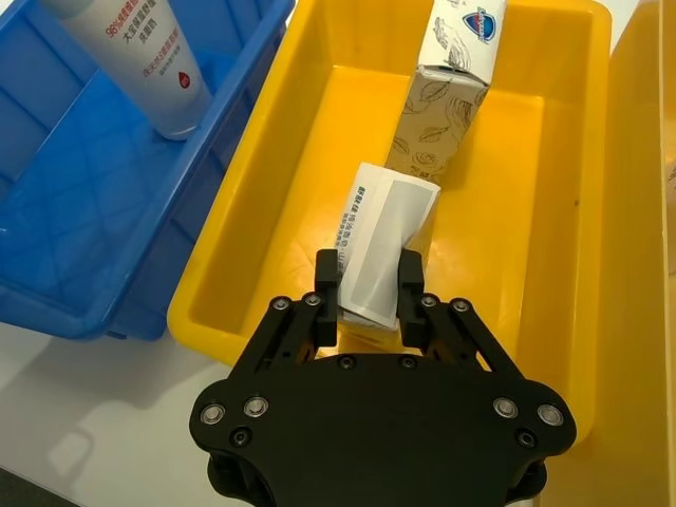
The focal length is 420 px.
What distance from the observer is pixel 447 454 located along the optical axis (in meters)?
0.096

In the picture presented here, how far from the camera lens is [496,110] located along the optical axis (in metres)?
0.273

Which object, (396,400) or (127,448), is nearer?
(396,400)

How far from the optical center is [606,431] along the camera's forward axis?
0.471 ft

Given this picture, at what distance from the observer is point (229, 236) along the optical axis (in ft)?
0.692

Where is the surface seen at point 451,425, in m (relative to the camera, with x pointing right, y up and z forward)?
(0.028, -0.043, 0.102)

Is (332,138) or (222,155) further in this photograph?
(332,138)

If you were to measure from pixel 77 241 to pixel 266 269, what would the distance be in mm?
137

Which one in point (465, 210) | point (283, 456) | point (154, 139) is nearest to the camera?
point (283, 456)

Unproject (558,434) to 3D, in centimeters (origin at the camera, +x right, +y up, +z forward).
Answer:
(5.4, -4.6, 10.3)

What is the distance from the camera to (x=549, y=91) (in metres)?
0.264

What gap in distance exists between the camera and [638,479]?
12.1cm

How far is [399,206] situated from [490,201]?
0.099 metres

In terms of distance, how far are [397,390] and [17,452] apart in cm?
23.2

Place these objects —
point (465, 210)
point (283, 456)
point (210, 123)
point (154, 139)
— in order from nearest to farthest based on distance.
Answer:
point (283, 456) → point (210, 123) → point (465, 210) → point (154, 139)

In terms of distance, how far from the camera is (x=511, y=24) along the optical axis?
239 mm

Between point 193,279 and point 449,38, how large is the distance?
0.155 metres

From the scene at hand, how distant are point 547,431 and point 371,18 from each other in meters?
0.249

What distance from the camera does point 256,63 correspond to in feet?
0.784

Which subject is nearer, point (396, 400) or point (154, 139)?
point (396, 400)

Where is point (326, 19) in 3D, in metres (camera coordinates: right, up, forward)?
(-0.009, 0.150, 0.266)

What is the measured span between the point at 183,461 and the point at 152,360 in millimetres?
56

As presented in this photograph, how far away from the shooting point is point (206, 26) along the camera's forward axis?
31.2 centimetres
